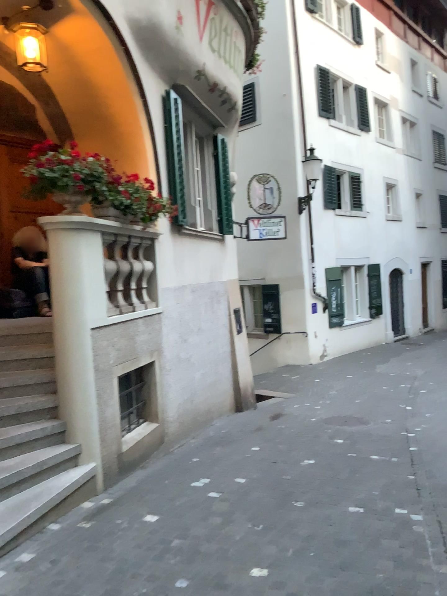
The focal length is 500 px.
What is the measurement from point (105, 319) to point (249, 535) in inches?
82.9

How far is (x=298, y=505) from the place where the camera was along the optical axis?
148 inches

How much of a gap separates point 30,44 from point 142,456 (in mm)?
3802

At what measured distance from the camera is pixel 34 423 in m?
3.91

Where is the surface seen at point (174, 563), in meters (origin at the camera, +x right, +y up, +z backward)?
(-0.28, -1.57, -2.88)

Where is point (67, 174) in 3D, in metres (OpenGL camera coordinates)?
(-1.22, 0.92, -3.91)

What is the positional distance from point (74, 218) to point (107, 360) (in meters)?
1.25

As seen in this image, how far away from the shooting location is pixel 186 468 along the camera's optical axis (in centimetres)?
465

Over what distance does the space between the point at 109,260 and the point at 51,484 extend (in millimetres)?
2049

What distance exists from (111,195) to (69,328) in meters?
1.22

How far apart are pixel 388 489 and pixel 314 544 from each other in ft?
4.15

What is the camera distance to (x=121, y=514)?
3553mm

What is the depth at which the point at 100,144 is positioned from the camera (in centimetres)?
411

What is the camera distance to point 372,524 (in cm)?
345

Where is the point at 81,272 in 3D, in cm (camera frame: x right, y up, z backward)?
(-114, 15, -403)

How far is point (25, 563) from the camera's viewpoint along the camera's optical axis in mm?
2883

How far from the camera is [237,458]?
194 inches

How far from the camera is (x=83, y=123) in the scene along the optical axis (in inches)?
163
